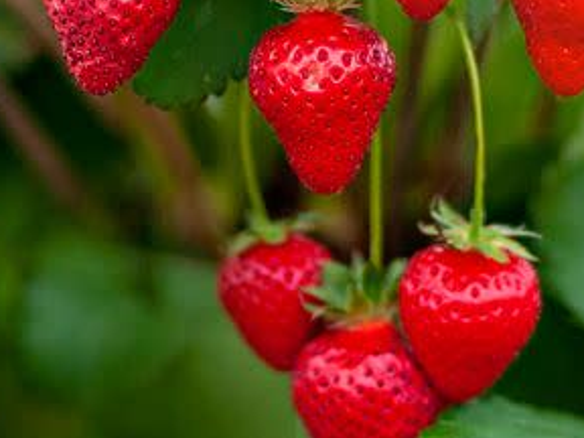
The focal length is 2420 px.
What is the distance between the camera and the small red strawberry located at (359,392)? Around 50.2 centimeters
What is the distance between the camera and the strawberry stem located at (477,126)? Around 49.5 centimeters
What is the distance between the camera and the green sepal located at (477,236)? Around 49.8 centimeters
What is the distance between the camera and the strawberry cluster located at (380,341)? Around 50.7 centimeters
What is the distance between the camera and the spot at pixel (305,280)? Around 52.2 centimeters
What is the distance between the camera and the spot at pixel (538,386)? Around 61.0 centimeters
